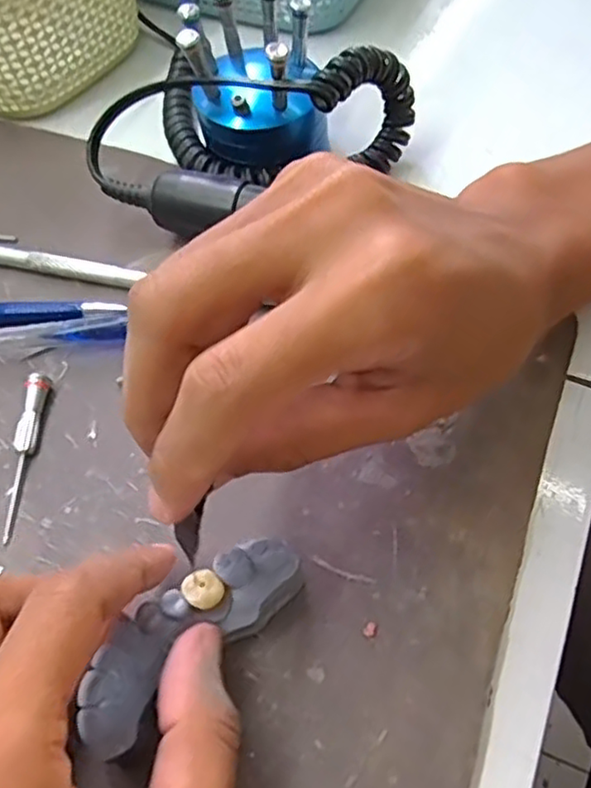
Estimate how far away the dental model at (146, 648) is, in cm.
18.7
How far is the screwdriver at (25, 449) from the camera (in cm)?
22.7
